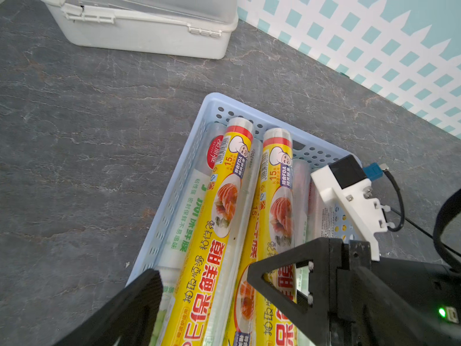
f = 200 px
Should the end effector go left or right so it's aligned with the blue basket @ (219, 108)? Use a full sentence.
In the photo, the blue basket is found to the left of the gripper.
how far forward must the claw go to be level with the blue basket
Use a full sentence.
The forward distance from the fingertips along the gripper's axis to the blue basket is 21.8 cm.
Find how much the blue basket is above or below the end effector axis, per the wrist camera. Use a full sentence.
From the hand camera's perspective, the blue basket is offset from the gripper centerline by 3.6 cm up.
